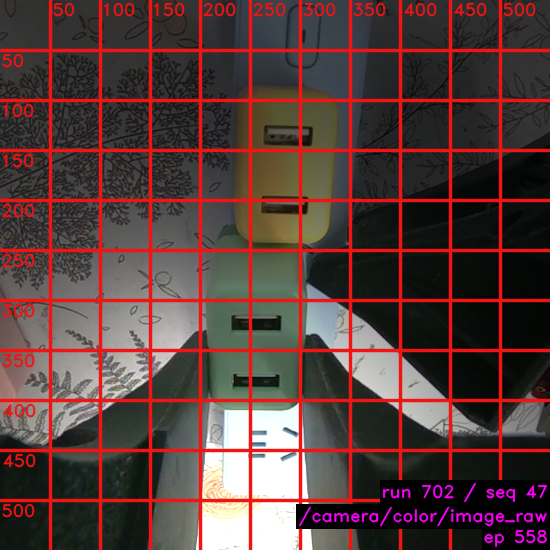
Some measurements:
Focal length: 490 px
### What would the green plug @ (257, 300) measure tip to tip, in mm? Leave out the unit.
45

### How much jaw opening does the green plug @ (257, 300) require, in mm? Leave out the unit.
25

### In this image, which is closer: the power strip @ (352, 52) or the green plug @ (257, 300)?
green plug

